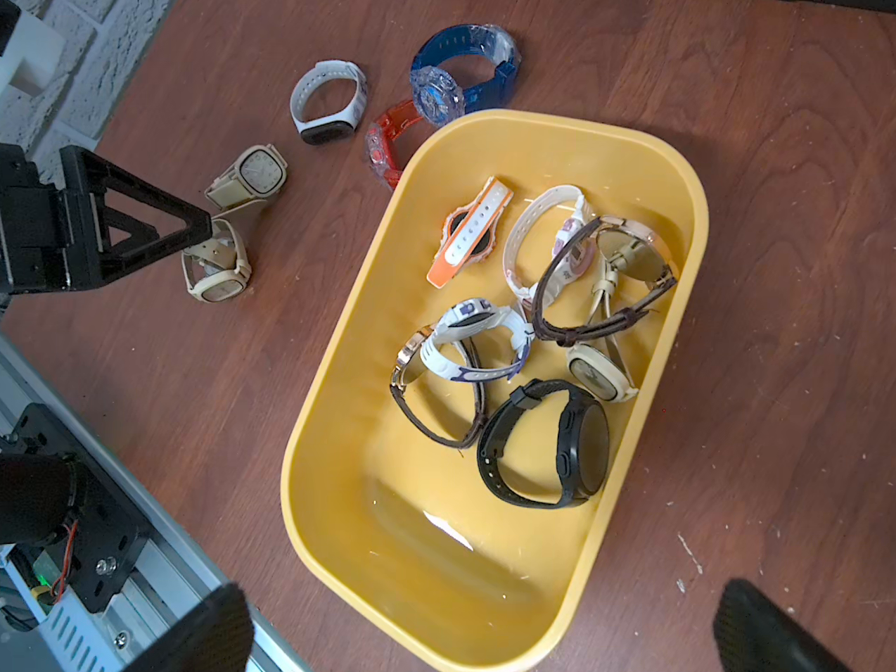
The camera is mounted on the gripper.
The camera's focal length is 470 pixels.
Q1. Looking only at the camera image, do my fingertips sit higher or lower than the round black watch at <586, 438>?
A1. lower

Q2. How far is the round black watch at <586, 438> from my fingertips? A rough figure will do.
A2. 15 cm

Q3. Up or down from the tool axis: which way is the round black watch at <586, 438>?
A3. down

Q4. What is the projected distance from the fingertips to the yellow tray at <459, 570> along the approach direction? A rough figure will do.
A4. 12 cm

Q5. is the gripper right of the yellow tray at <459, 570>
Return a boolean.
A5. true

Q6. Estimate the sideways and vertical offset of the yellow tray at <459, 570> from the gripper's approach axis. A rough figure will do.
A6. 2 cm to the left and 14 cm down

